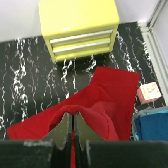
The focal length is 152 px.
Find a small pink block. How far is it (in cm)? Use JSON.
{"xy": [148, 92], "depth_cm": 55.2}
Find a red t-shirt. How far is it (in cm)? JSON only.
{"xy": [112, 93], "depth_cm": 62.2}
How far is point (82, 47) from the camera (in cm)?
63.9
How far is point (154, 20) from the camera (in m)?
0.715
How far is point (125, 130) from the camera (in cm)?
57.1
